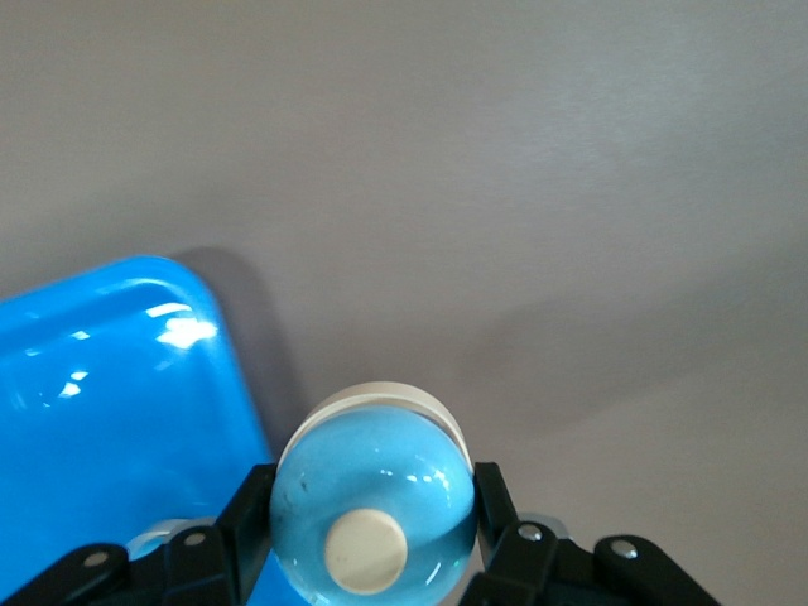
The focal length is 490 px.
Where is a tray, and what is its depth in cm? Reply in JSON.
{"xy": [114, 404], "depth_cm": 27.5}
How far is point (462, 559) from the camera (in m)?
0.13
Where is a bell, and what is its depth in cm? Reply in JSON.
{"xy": [378, 481], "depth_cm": 11.9}
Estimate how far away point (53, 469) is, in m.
0.28
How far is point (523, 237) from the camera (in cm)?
25.1
